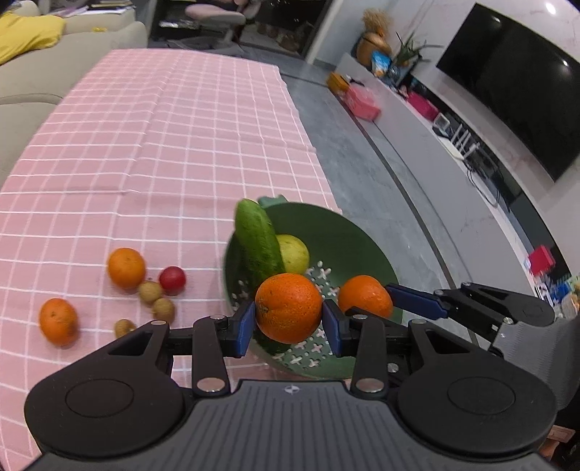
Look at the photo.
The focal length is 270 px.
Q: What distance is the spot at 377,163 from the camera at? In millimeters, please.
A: 1501mm
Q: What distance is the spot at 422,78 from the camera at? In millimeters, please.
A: 1672mm
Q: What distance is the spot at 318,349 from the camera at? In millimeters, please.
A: 293mm
